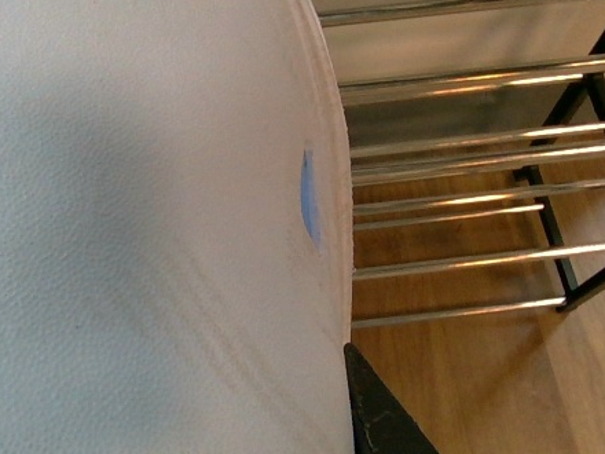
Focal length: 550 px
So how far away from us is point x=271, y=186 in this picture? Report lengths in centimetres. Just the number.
7.6
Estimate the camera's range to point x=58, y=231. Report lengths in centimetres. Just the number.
6.2
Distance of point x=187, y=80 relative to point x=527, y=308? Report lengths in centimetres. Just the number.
61.2
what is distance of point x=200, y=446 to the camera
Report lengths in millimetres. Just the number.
59
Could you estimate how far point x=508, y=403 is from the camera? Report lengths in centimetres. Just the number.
56.7
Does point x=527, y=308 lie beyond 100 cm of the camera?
no
